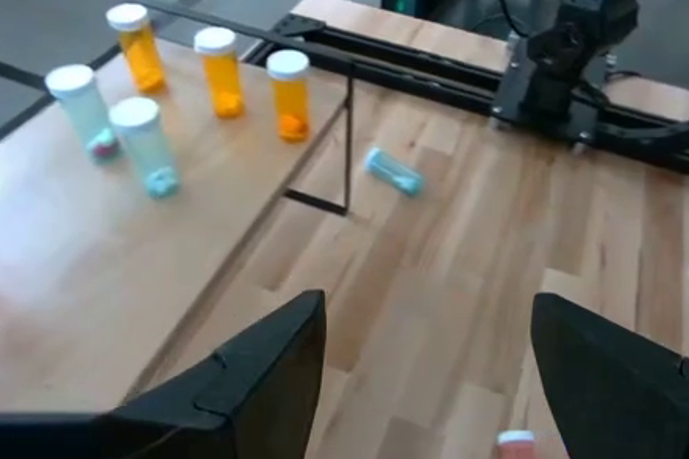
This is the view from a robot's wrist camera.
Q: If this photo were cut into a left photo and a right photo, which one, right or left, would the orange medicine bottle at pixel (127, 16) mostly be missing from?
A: right
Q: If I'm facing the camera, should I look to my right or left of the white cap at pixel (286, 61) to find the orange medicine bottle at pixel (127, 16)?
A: right
